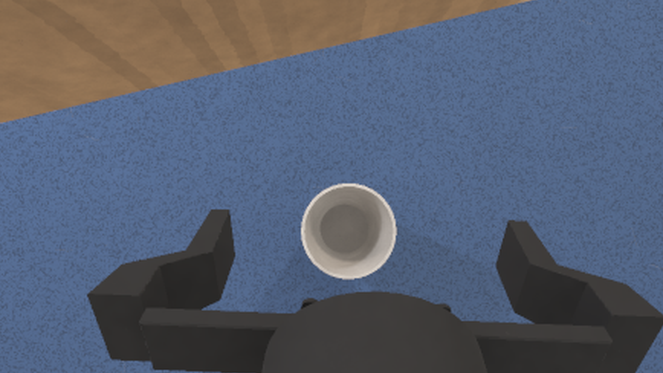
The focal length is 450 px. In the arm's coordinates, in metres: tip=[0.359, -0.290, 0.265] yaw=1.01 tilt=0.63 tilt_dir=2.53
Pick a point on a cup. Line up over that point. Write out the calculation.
Cup: at (349, 231)
Where the gripper would land if lowered straight down: (339, 226)
Offset right in the picture ≈ 0.012 m
Offset up in the picture ≈ -0.006 m
Picture right, in the arm's axes = (cos(yaw), sin(yaw)) = (cos(1.01), sin(1.01)) = (0.532, 0.847)
Picture up, in the arm's axes = (-sin(yaw), cos(yaw)) = (-0.847, 0.532)
Move = offset right × picture right + offset up × picture up = 0.012 × (0.532, 0.847) + (-0.006) × (-0.847, 0.532) = (0.011, 0.007) m
Goal = tip + move = (0.359, -0.290) + (0.011, 0.007) = (0.370, -0.283) m
Length of the move = √(0.011² + 0.007²) = 0.013 m
Lined up before moving (within 0.02 m)? 0.013 < 0.02, so yes
